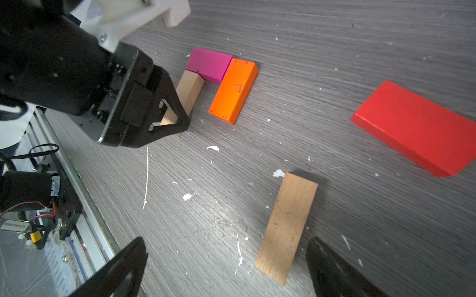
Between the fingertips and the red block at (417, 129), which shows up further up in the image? the red block at (417, 129)
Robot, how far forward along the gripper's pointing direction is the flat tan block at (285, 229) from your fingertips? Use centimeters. 2.5 cm
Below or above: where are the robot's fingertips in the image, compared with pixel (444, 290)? above
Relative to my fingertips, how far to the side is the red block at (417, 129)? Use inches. right: 4.6 in
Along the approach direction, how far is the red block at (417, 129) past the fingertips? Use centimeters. 3.7 cm
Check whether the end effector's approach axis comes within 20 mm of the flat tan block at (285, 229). no
